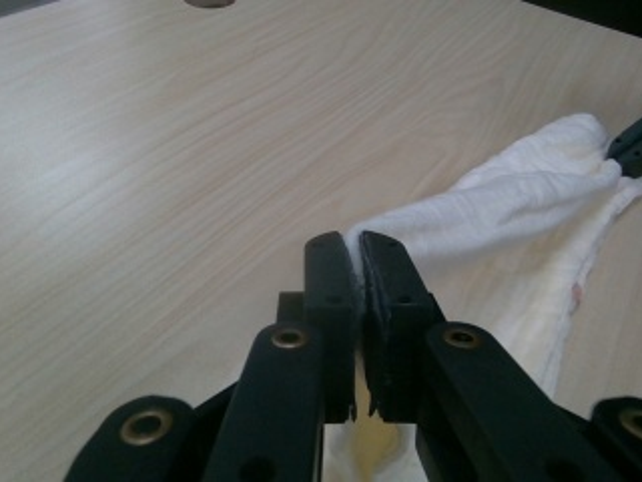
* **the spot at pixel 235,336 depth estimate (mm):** 187
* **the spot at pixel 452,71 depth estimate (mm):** 361
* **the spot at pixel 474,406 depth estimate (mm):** 57
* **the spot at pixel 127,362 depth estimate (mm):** 174
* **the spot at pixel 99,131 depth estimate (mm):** 267
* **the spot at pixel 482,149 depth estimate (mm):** 293
